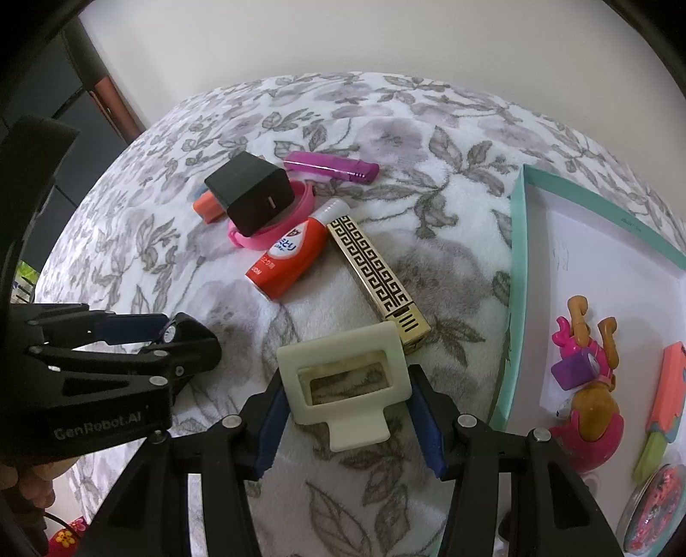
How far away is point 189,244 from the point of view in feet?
0.61

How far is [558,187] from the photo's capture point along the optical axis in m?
0.12

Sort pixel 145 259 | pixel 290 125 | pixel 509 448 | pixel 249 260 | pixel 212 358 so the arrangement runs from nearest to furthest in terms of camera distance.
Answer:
pixel 509 448
pixel 212 358
pixel 249 260
pixel 145 259
pixel 290 125

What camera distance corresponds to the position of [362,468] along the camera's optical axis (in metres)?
0.11

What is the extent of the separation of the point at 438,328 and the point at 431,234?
59mm

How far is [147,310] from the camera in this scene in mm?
168

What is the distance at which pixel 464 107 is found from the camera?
0.686ft

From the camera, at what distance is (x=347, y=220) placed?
140mm

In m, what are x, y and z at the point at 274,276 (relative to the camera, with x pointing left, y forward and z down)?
(0.039, 0.136, -0.013)

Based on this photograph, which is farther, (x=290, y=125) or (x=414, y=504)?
(x=290, y=125)

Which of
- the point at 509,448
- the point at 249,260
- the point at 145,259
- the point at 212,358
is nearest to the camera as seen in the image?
the point at 509,448

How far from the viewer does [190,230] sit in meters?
0.19

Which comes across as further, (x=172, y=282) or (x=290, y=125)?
(x=290, y=125)

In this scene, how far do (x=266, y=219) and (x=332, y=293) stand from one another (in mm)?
64

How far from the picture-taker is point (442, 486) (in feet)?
0.32

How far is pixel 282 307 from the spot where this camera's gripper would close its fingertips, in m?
0.05

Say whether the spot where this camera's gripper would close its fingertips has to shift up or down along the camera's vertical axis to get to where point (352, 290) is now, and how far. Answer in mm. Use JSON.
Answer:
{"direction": "up", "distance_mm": 43}

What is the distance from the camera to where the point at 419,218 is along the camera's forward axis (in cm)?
15.7

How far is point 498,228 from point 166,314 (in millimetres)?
239

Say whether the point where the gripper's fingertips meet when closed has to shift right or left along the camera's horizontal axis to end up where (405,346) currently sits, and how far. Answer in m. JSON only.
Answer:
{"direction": "right", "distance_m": 0.025}

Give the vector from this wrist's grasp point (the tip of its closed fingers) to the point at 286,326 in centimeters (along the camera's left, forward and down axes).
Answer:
(3.5, 1.3, -2.3)

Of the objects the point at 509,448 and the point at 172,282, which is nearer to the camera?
the point at 509,448

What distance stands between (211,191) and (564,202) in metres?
0.24

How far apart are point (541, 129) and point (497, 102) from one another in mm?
65

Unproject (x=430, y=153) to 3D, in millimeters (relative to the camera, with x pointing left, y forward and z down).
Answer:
(-65, 178, -117)

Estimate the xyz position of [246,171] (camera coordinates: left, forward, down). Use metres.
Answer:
(0.062, 0.139, -0.080)

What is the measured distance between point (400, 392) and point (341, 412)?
2.4cm
